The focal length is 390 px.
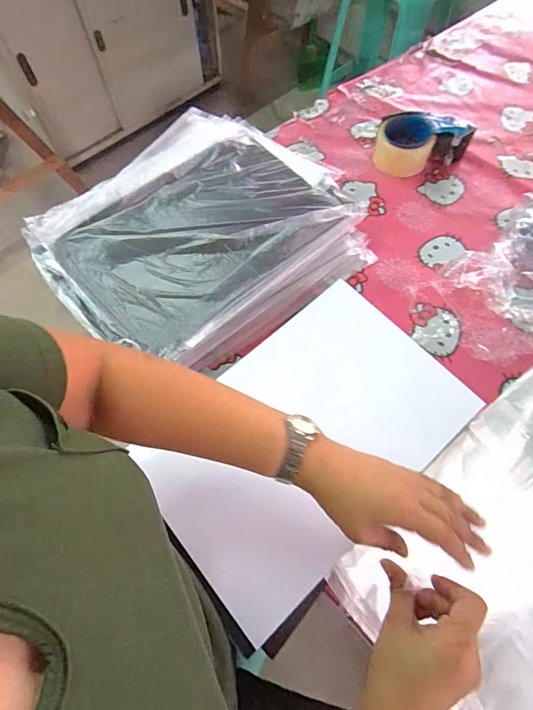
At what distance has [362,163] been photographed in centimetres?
71.3

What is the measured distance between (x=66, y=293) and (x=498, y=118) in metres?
0.839

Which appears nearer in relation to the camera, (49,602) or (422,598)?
(49,602)

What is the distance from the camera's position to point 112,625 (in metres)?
0.187

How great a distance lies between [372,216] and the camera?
2.168 ft

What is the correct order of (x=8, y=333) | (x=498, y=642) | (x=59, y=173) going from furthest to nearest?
(x=59, y=173)
(x=498, y=642)
(x=8, y=333)

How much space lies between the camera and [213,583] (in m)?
0.410

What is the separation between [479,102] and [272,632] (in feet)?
3.149

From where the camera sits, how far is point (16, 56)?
129.4 cm

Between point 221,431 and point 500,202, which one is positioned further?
point 500,202

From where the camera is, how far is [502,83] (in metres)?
0.811

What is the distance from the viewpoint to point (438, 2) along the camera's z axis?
4.338 ft

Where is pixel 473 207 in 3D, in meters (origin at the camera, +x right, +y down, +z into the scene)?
(0.356, -0.253, 0.672)

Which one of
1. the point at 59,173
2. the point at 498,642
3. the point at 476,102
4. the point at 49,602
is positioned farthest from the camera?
the point at 59,173

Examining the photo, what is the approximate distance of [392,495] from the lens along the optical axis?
0.322 m

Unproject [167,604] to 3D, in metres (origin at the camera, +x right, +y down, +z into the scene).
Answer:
(-0.054, 0.138, 0.216)

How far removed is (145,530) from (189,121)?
663mm

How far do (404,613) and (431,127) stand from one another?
2.325ft

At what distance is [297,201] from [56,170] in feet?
3.970

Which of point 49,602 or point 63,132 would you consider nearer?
point 49,602

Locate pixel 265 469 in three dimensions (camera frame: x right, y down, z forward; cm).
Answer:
(-0.1, 10.4, 35.4)

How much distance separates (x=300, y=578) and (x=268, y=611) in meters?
0.044

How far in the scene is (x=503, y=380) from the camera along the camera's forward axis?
531 mm
